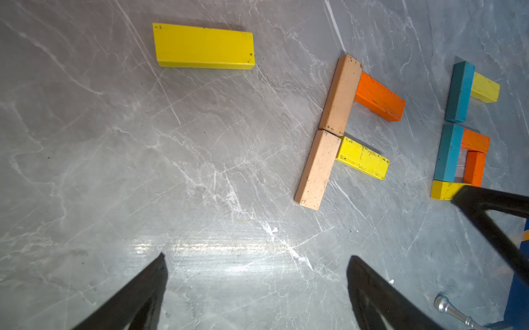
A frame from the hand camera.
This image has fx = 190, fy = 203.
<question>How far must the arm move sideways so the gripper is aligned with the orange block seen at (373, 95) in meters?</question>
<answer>0.151m to the right, approximately.</answer>
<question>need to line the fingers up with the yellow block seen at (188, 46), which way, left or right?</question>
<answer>Hmm, left.</answer>
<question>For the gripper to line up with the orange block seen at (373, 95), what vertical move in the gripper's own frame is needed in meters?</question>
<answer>The orange block seen at (373, 95) is 0.052m up.</answer>
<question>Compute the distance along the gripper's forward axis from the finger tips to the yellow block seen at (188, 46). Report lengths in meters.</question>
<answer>About 0.130m along the axis.</answer>
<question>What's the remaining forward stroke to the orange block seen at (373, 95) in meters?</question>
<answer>Something like 0.189m.</answer>
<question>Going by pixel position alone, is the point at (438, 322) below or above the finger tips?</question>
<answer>The point at (438, 322) appears below the finger tips in the picture.</answer>
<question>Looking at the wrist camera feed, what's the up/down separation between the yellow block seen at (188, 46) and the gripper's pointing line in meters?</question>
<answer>Move 0.100m up.</answer>
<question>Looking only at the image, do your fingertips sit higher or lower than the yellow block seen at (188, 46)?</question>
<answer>In the image, the fingertips appear lower than the yellow block seen at (188, 46).</answer>
